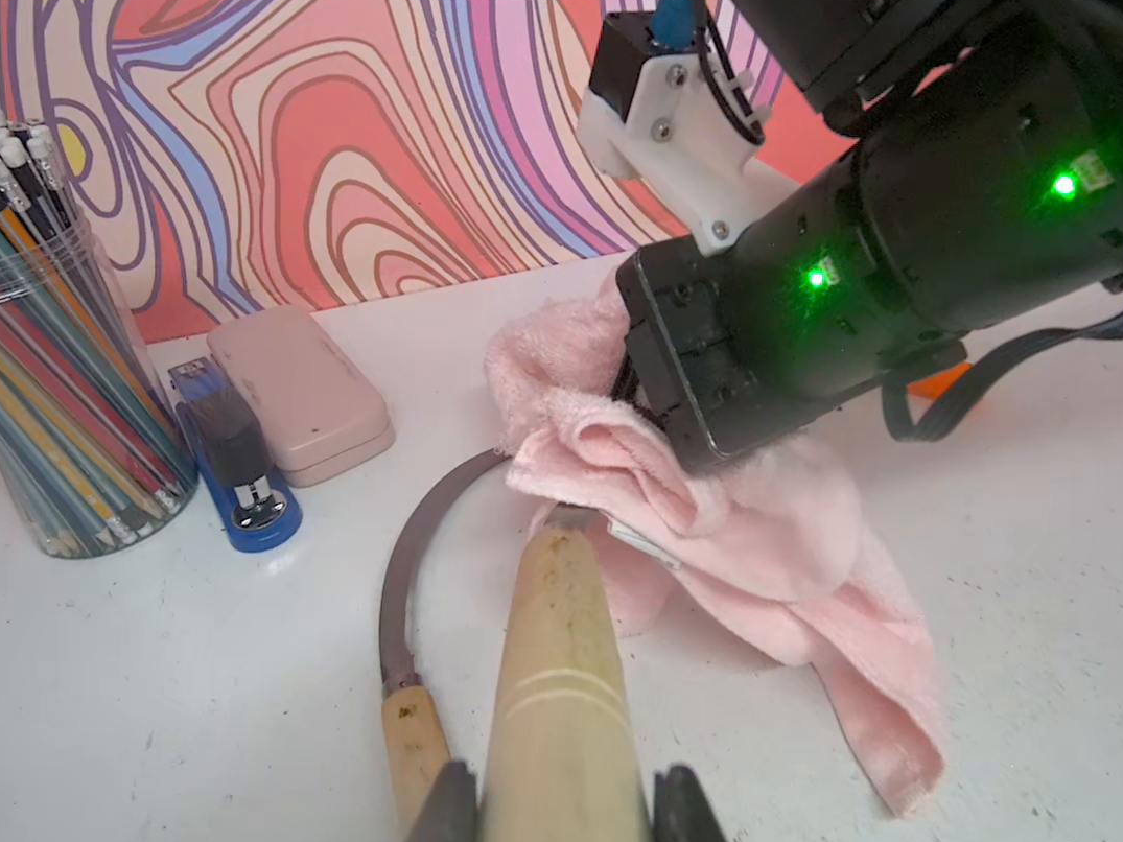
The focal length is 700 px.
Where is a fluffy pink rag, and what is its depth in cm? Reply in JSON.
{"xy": [789, 568], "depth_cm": 24.6}
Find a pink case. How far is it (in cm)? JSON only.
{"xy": [322, 412], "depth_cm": 39.8}
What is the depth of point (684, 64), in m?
0.236
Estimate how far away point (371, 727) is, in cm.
28.2
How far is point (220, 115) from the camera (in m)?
0.512
